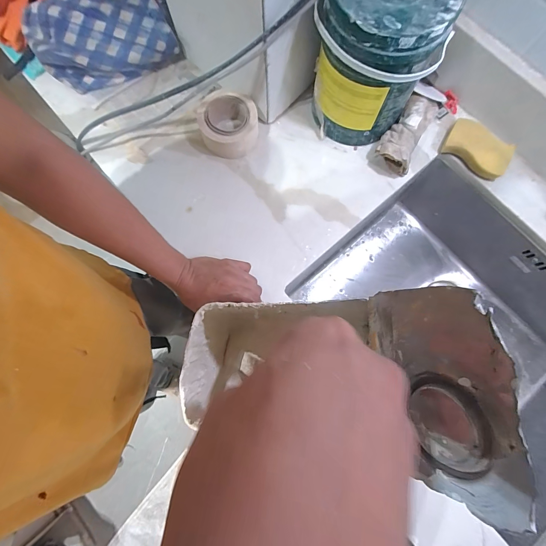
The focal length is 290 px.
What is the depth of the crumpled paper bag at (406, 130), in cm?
53.6
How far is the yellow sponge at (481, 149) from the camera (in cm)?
53.9
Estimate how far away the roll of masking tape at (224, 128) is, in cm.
53.8
